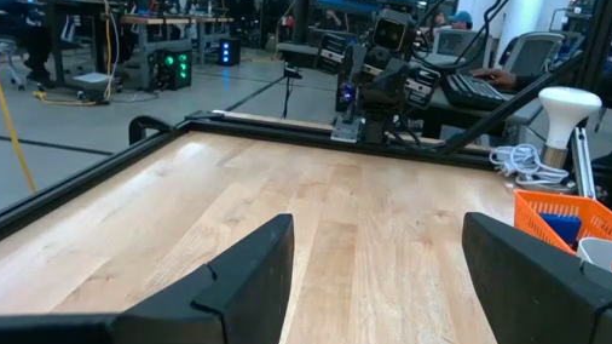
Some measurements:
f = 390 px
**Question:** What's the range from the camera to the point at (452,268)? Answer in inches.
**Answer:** 16.5in

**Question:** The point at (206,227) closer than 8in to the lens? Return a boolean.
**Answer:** False

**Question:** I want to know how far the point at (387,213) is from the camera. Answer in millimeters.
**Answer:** 528mm

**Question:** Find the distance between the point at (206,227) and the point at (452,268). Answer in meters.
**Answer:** 0.283m

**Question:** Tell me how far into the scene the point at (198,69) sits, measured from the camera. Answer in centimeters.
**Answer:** 573.3cm

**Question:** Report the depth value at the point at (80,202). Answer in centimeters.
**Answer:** 49.9cm

